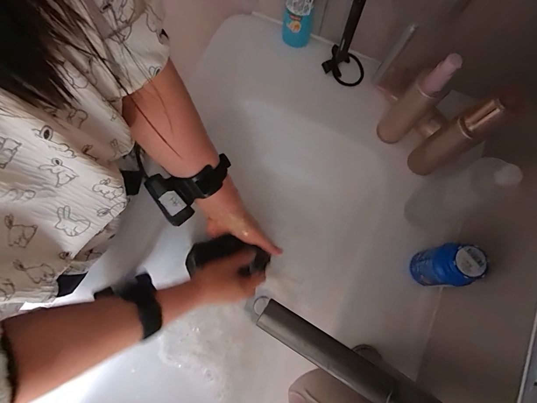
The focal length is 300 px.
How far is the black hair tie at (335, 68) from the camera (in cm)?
48.7
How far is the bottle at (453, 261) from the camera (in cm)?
36.5
